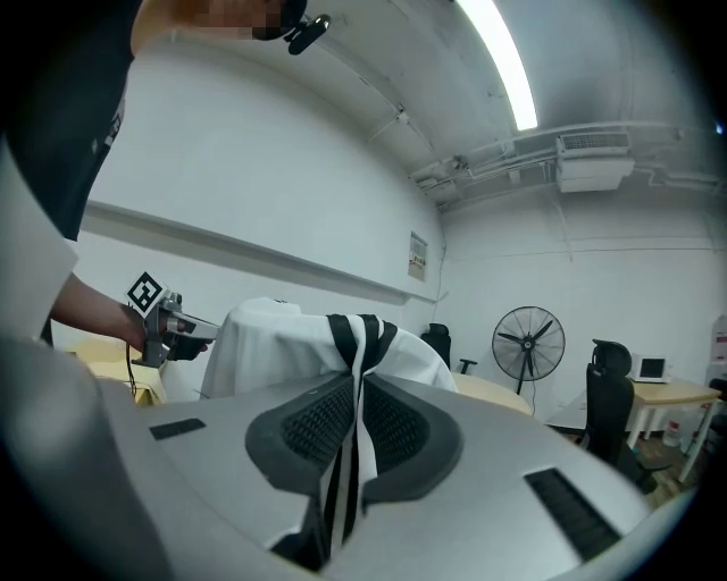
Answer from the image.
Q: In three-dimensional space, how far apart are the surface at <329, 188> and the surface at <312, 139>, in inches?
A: 19.1
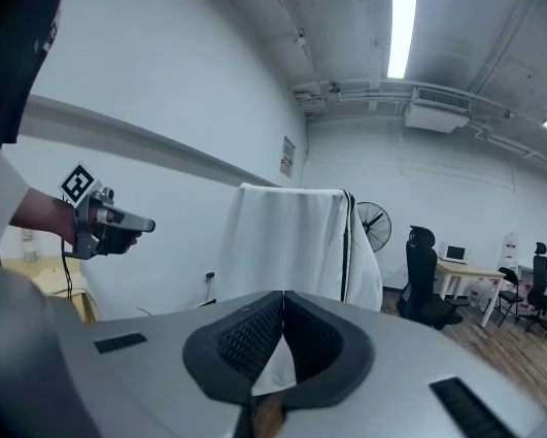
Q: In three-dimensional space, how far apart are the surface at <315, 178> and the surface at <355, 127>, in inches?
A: 50.2
